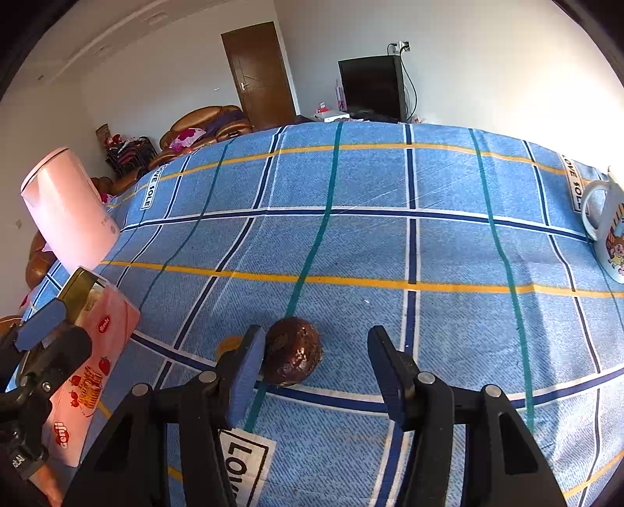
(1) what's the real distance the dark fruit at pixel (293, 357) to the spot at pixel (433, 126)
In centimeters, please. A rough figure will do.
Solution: 27 centimetres
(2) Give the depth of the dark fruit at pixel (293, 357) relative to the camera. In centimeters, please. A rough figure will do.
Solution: 11 centimetres
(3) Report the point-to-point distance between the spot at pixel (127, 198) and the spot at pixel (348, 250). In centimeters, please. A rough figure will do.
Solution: 47 centimetres
